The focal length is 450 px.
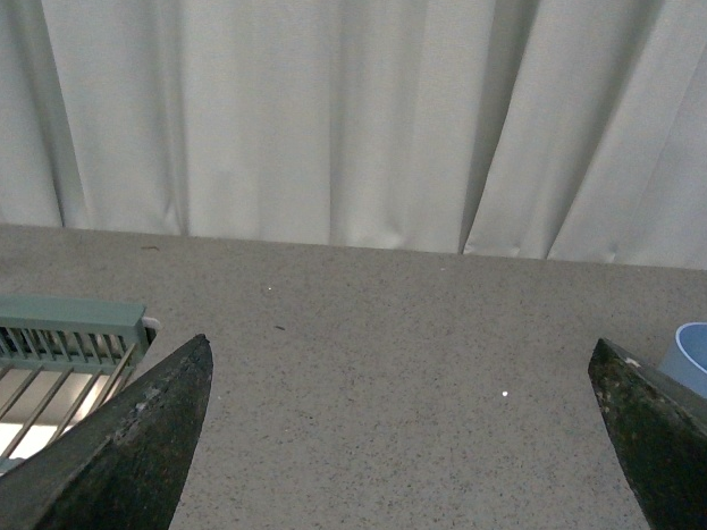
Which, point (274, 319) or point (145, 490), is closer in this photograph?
point (145, 490)

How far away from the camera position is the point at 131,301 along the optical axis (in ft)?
1.77

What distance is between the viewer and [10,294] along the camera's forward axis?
516 mm

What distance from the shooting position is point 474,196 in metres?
0.63

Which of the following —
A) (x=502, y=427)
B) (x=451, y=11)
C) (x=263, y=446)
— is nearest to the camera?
(x=263, y=446)

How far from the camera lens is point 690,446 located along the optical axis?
7.2cm

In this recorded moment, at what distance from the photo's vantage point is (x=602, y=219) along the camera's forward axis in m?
0.62

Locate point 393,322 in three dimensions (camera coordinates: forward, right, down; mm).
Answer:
(531, 47, 68)

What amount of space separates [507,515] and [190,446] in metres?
0.34

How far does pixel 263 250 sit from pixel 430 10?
1.201 ft

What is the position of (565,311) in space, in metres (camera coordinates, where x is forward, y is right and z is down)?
(0.567, 0.268, 0.059)

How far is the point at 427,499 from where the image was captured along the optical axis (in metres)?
0.35

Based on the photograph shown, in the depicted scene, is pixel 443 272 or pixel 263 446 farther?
pixel 443 272

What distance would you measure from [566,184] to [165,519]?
644mm

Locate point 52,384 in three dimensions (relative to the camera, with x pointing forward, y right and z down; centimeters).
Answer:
(48.8, -32.7, 12.9)

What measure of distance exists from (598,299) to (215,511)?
517mm

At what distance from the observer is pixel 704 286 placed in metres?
0.63

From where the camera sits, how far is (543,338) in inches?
20.54

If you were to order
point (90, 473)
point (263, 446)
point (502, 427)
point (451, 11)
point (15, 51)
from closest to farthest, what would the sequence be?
1. point (90, 473)
2. point (263, 446)
3. point (502, 427)
4. point (451, 11)
5. point (15, 51)

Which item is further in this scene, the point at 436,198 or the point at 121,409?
the point at 436,198

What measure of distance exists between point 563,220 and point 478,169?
15.1 cm

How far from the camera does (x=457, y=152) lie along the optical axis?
57.8 cm

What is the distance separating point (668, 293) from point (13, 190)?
92.7 centimetres
